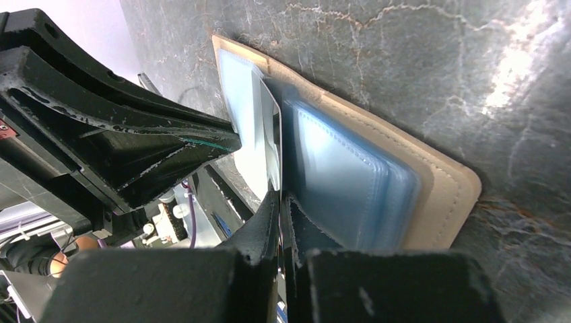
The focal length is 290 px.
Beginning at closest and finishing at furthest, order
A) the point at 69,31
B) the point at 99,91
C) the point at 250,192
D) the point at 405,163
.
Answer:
the point at 405,163
the point at 99,91
the point at 250,192
the point at 69,31

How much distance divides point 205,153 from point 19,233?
744 millimetres

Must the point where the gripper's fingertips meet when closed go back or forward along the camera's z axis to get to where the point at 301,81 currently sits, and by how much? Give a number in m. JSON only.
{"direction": "back", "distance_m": 0.031}

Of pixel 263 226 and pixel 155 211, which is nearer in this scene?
pixel 263 226

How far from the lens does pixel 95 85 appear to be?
14.5 centimetres

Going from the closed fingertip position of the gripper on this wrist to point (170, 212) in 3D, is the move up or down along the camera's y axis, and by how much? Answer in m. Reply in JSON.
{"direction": "down", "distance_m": 0.140}

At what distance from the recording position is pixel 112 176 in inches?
6.37

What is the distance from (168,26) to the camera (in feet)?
0.929

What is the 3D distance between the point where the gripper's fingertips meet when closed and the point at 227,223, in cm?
21.2

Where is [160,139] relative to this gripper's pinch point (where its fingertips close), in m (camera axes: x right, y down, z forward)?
(-0.069, -0.030, 0.016)

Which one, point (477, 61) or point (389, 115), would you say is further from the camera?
point (389, 115)

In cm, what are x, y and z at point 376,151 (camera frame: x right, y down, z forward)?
(2.9, -0.3, 9.2)

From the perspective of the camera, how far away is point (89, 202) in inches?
6.25

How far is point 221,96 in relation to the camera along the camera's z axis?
0.718ft

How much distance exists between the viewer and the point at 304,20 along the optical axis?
0.353ft

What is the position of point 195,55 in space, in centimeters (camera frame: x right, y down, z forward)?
(-7.3, -8.9, 24.0)

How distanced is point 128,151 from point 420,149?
0.492 feet

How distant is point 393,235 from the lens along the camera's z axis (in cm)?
9.7

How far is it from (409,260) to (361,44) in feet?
0.242

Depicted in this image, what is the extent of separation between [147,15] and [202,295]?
411 millimetres

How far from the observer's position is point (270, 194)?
0.441 ft

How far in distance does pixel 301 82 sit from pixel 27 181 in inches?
4.94

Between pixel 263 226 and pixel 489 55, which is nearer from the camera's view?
pixel 489 55

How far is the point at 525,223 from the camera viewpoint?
0.065 meters

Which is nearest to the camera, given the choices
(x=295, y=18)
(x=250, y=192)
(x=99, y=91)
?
(x=295, y=18)

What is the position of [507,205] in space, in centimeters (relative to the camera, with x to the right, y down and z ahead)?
(5.2, 1.0, 6.8)

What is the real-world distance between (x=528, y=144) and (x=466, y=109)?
0.048 ft
